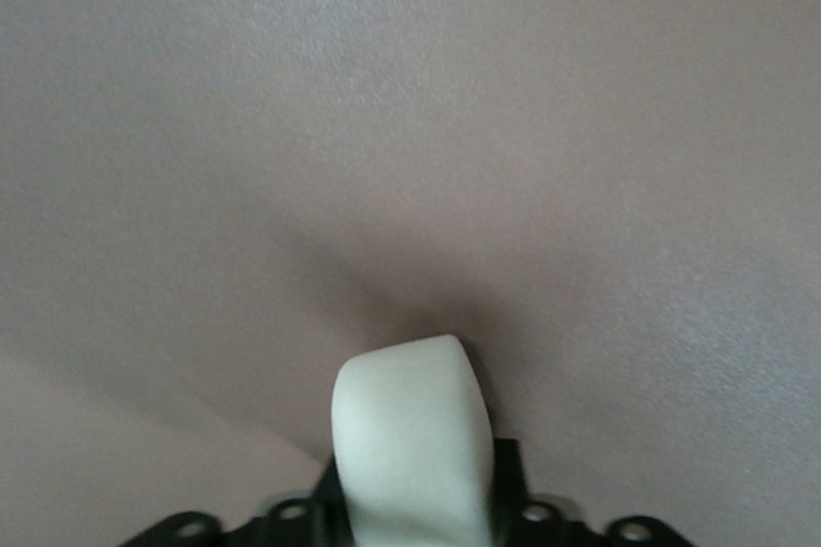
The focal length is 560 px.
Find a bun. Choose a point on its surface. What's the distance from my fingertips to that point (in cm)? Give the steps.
Where the fingertips would meet: pixel (428, 490), depth ≈ 16.4 cm
Bun: pixel (413, 464), depth ≈ 12.5 cm
Forward = object depth - fingertip depth = 12.5 - 16.4 = -3.9 cm
Right of the fingertips ≈ -0.1 cm
Down from the fingertips ≈ -2.1 cm
Straight-line distance = sqrt(forward^2 + right^2 + down^2) = sqrt((-3.9)^2 + (-0.1)^2 + (-2.1)^2) = 4.4 cm
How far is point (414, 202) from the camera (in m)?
0.148
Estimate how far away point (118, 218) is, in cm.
14.9
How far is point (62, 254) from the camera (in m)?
0.151
